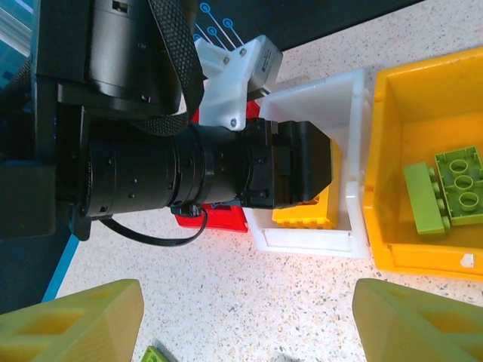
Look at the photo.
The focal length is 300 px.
Q1. am i left of the yellow bin at column 388, row 142
Return a boolean.
A1. true

Q2. How much farther forward along the gripper's axis is the yellow bin at column 388, row 142 than the fingertips?
A2. about 19 centimeters

